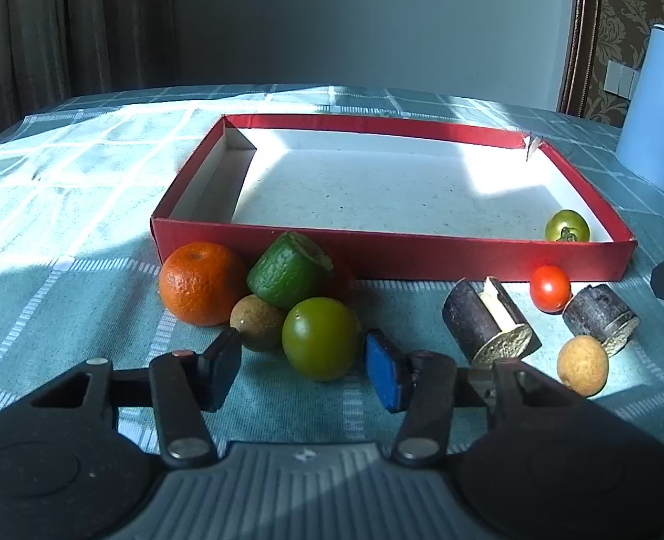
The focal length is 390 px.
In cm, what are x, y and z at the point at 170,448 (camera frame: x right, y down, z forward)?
(-2.8, 3.3, 6.1)

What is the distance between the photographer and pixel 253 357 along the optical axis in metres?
0.17

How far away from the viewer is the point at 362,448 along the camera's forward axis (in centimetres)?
6.4

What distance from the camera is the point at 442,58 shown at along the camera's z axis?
97.6 cm

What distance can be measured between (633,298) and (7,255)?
1.447ft

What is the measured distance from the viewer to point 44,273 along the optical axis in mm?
197

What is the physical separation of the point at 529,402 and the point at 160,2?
138.7cm

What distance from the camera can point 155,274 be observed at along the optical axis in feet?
0.69

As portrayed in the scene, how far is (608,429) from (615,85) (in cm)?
114.7

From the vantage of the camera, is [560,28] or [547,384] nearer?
[547,384]

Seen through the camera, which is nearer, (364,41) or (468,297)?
(468,297)

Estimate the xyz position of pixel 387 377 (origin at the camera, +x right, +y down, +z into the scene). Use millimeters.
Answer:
(16, 31, 111)

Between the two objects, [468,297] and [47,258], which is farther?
[47,258]

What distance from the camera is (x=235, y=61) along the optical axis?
1099mm

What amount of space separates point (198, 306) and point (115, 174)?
20.9 centimetres

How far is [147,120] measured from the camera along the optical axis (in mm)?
407

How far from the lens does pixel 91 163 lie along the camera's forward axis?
0.32 m

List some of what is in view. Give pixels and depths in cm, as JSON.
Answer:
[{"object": "red cherry tomato", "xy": [550, 287], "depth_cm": 19.7}, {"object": "shallow red box", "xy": [394, 257], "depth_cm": 20.5}, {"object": "brown longan", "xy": [258, 322], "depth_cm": 16.5}, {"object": "big green tomato", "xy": [322, 337], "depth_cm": 14.9}]
